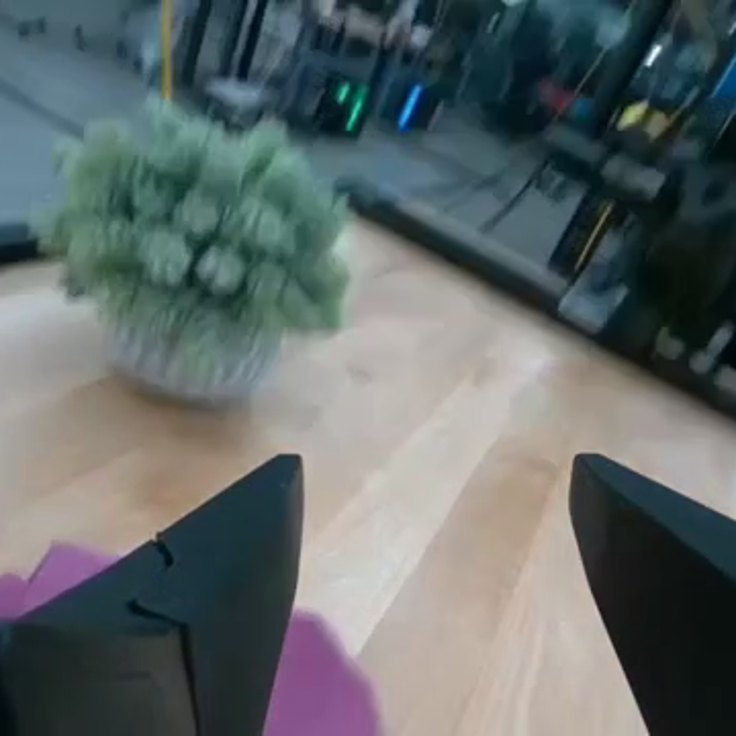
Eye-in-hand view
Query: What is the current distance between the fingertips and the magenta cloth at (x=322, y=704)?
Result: The fingertips are 5.1 inches from the magenta cloth at (x=322, y=704).
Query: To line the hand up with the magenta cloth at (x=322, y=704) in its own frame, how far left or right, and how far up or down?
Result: Aligning the claw with the magenta cloth at (x=322, y=704) in the gripper's frame takes 1.2 inches left and 4.3 inches down.
